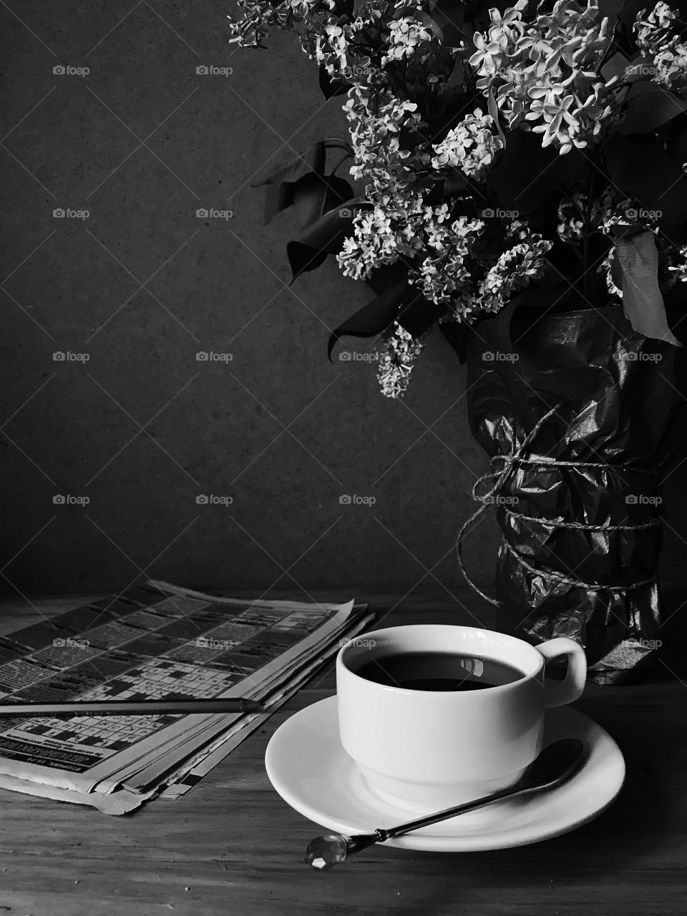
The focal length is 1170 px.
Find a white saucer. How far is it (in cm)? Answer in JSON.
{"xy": [484, 828], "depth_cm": 47.7}
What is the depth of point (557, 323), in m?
0.651
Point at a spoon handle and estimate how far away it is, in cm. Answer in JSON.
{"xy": [353, 844], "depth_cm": 45.9}
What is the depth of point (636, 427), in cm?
64.9
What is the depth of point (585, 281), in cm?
66.1
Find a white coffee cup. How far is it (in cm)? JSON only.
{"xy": [448, 721], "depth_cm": 47.9}
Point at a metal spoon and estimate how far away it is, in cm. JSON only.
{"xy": [529, 782], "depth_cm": 50.2}
